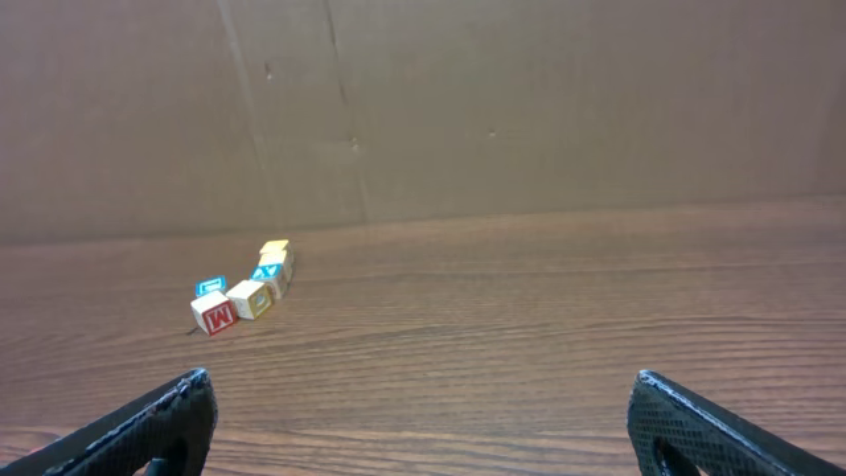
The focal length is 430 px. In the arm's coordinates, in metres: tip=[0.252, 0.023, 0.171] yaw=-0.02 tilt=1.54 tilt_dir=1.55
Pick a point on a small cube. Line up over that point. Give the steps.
Small cube: at (216, 316)
Where the gripper would land: below the picture
Offset right in the picture ≈ -0.231 m
Offset up in the picture ≈ 0.285 m
Picture right, in the arm's axes = (cos(yaw), sin(yaw)) = (cos(-0.02), sin(-0.02)) = (1.000, -0.020)
Picture up, in the arm's axes = (-sin(yaw), cos(yaw)) = (0.020, 1.000)
Move = offset right × picture right + offset up × picture up = -0.231 × (1.000, -0.020) + 0.285 × (0.020, 1.000) = (-0.225, 0.290) m
Goal = tip + move = (0.252, 0.023) + (-0.225, 0.290) = (0.027, 0.313) m
Length of the move = √((-0.225)² + 0.290²) = 0.367 m
Already lined up (within 0.02 m)? 0.367 ≥ 0.02, so no
